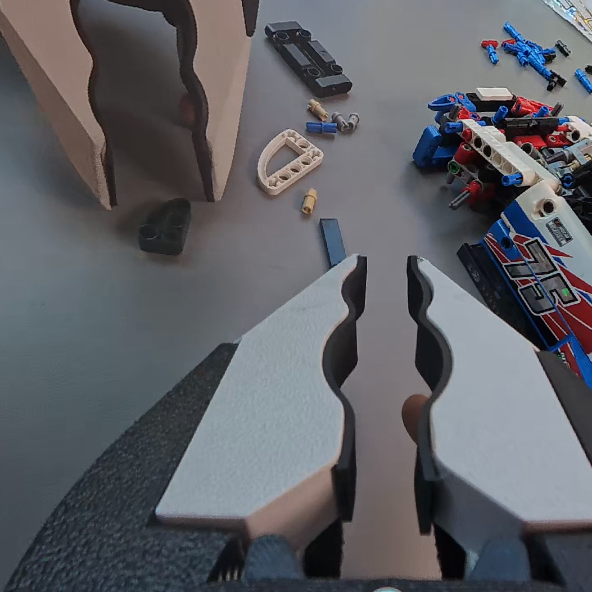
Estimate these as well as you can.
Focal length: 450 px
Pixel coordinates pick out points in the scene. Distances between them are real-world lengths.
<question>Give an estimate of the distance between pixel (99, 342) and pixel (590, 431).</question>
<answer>Approximately 15.2 cm</answer>
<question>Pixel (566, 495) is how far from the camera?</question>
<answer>Approximately 5.9 cm</answer>
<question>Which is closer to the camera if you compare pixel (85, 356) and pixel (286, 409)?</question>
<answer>Pixel (286, 409)</answer>
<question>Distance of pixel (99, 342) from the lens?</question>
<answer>Approximately 16.9 cm</answer>
